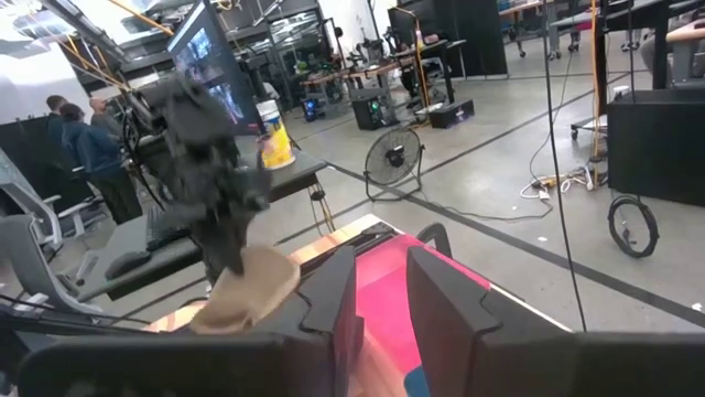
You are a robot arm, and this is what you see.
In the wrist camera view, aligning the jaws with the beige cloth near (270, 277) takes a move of 10.8cm to the left and 18.6cm down.
